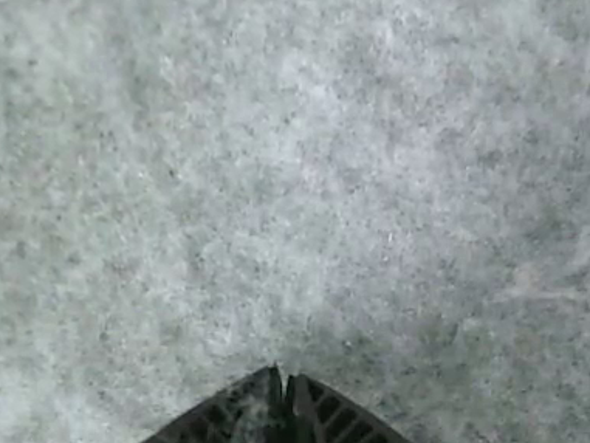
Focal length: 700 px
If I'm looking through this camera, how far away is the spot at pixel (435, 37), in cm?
It's roughly 15.9cm from the lens.
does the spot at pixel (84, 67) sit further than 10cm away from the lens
Yes
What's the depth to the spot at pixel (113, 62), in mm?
That's 151mm.
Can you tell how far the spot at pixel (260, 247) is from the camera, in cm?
The spot at pixel (260, 247) sits about 14.9cm away.
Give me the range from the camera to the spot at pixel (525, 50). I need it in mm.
Looks like 161mm.
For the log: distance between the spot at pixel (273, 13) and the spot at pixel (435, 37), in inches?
It comes to 1.4in.
